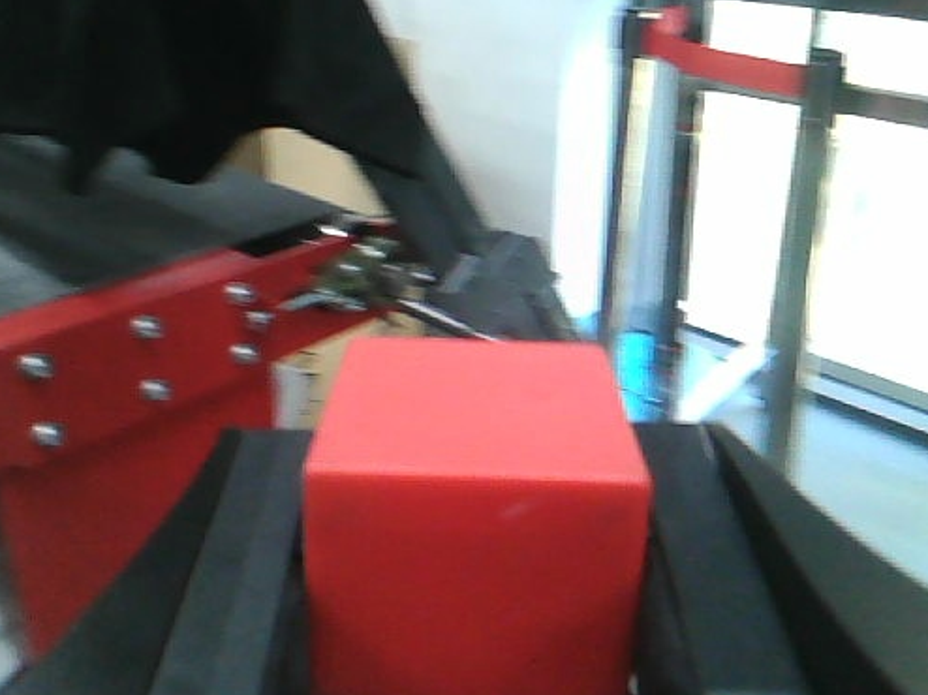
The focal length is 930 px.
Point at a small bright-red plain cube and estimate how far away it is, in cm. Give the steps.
Position in the image: (474, 508)
Edges: (305, 525), (649, 525)
Span in pixels = 649 − 305 = 344 px
True span ≈ 3.1 cm
Distance from the camera = focal length × true span / span in pixels = 930 × 3.1 / 344 = 8.4 cm
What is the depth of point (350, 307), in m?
0.842
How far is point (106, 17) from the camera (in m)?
0.648
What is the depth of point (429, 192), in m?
0.874
